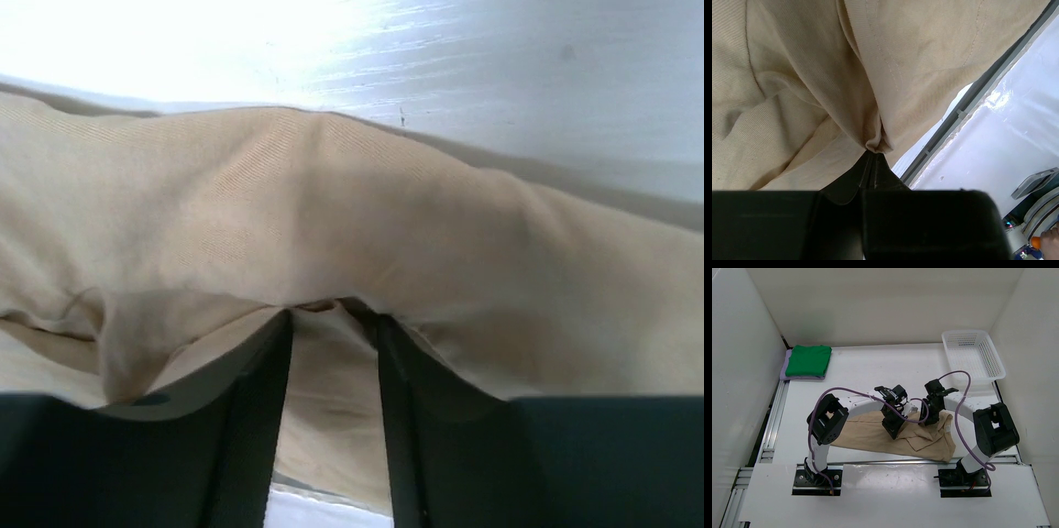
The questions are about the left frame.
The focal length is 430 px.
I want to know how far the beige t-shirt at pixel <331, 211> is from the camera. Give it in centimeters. 12.0 centimetres.
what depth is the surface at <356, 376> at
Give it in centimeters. 16.0 centimetres.
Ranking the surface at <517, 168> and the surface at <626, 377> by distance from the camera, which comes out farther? The surface at <626, 377>.
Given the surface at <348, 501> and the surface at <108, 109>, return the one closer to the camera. The surface at <108, 109>.
